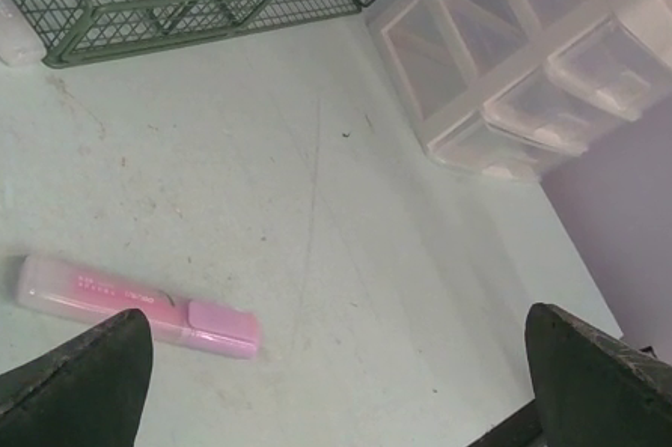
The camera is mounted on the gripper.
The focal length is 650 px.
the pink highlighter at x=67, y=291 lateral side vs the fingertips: Left.
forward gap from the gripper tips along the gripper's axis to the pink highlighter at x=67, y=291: 7.7 cm.
